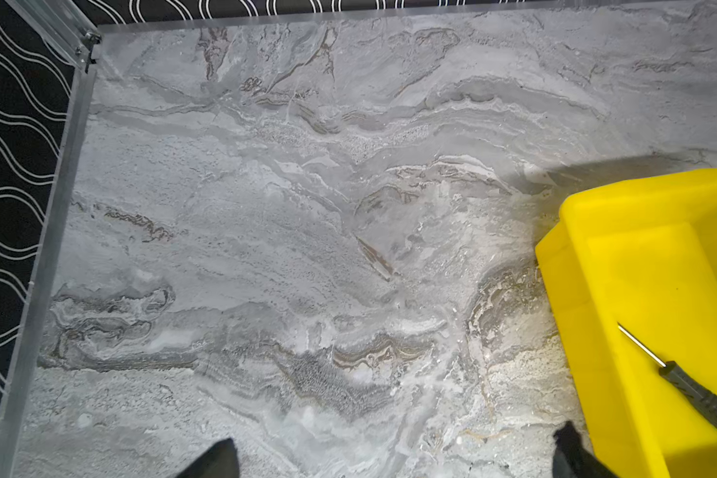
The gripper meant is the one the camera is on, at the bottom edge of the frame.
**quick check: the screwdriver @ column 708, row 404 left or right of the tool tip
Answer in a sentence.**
In this image, the screwdriver @ column 708, row 404 sits on the gripper's right.

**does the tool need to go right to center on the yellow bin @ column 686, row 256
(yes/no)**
Yes

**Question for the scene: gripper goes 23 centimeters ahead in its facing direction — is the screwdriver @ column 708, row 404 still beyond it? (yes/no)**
No

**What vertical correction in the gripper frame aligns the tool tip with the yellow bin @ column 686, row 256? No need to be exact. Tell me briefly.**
Move the gripper 3 centimeters down.

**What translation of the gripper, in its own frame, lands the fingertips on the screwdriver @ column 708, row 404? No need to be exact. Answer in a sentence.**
Shift 25 centimeters to the right, 11 centimeters down and 13 centimeters forward.

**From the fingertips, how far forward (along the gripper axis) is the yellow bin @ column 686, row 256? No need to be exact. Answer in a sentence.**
Measured along the approach axis, the fingertips are short of the yellow bin @ column 686, row 256 by 23 centimeters.

